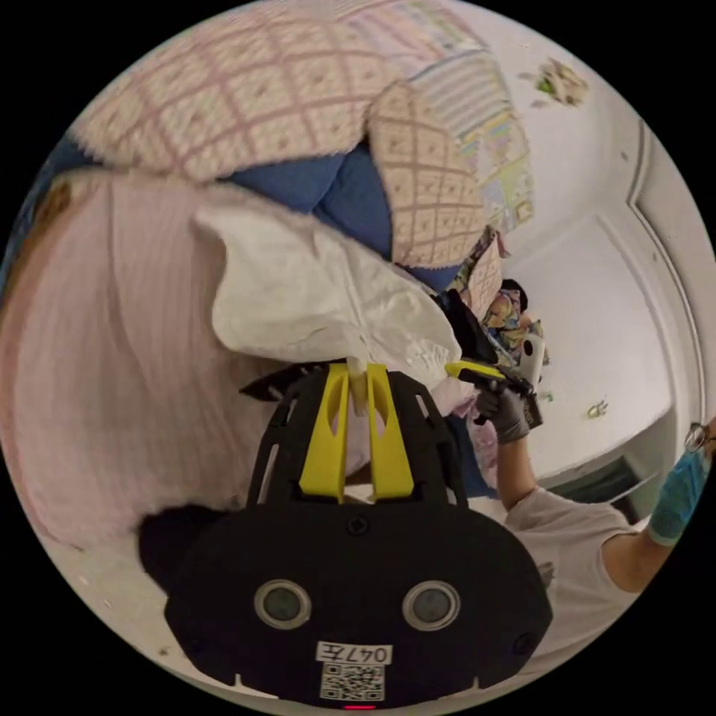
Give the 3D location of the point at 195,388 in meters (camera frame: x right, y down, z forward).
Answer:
(-0.188, 0.029, 0.196)

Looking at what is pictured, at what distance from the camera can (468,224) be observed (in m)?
0.928

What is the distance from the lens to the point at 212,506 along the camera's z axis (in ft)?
0.555

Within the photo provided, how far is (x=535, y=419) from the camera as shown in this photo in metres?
2.025

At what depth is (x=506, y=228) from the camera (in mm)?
1613

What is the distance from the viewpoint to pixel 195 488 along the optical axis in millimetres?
157

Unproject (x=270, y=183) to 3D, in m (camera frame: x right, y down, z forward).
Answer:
(-0.237, -0.480, 0.404)

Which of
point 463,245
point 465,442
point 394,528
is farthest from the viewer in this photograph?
point 465,442

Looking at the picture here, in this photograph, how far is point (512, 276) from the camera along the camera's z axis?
220.0cm

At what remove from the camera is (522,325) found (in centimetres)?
199.6

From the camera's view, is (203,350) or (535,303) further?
(535,303)

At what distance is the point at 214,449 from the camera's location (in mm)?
186

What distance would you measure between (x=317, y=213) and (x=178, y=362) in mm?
677

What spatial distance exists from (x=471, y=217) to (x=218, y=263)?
1.229 metres

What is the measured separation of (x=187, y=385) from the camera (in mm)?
191

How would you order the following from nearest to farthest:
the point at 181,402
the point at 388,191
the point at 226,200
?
the point at 181,402 < the point at 226,200 < the point at 388,191

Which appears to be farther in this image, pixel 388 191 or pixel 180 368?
pixel 388 191

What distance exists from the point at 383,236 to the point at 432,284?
55.7cm

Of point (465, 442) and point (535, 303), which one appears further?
point (535, 303)

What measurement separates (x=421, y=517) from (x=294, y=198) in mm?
718

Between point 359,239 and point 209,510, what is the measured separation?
88.6 centimetres

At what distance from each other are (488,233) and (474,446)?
1.536 m

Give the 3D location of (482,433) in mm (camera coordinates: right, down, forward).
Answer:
(850, 483, 1256)
